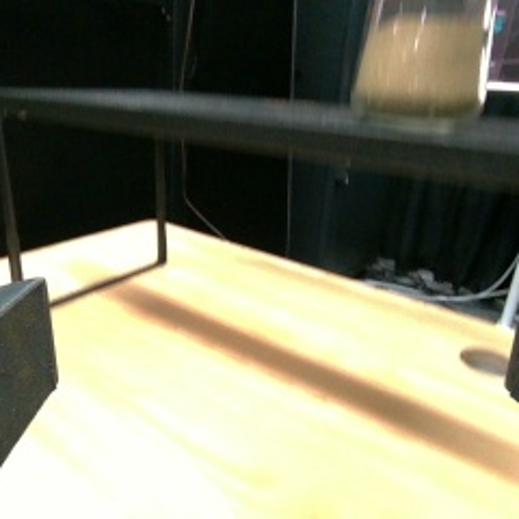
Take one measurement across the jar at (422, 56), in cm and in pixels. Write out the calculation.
True size ≈ 5.7 cm
Edge pixels: (361, 53), (487, 60)
Size in the image = sqrt((487 - 361)^2 + (60 - 53)^2) = 126 px
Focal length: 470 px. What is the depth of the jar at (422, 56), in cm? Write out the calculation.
Distance from the camera = focal length * true size / size in the image = 470 * 5.7 / 126 = 21.3 cm
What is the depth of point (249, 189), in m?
1.503
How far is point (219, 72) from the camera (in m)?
1.443
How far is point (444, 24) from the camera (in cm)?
20.6
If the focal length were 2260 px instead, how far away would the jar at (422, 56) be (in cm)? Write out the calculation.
Distance from the camera = focal length * true size / size in the image = 2260 * 5.7 / 126 = 102.2 cm
